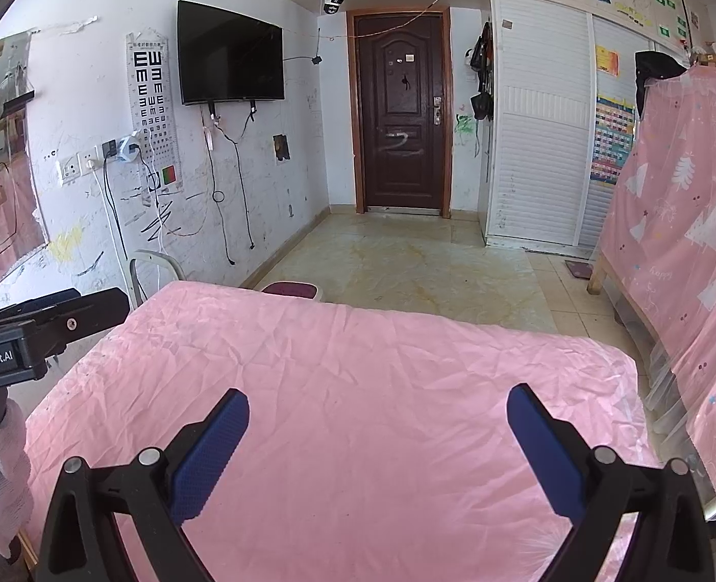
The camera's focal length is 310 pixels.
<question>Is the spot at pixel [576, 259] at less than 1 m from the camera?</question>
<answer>no</answer>
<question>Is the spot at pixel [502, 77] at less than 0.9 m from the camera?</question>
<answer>no</answer>
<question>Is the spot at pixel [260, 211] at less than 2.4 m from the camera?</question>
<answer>yes</answer>
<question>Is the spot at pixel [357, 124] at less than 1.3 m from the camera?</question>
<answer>no</answer>
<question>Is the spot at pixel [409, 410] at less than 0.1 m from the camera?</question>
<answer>no</answer>
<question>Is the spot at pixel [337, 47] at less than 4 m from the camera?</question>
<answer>yes</answer>
